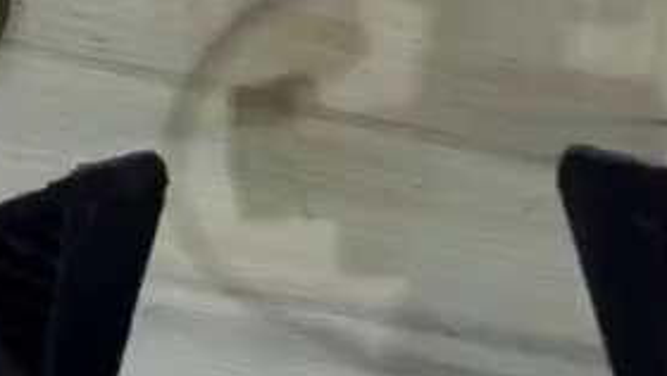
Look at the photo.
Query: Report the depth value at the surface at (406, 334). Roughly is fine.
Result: Approx. 16 inches
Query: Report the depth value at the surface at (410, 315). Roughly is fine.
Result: Approx. 16 inches
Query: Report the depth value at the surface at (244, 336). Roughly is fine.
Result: Approx. 16 inches
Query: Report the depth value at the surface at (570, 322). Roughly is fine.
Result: Approx. 16 inches
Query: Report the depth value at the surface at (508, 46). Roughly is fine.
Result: Approx. 15 inches
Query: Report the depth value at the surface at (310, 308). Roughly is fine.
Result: Approx. 16 inches
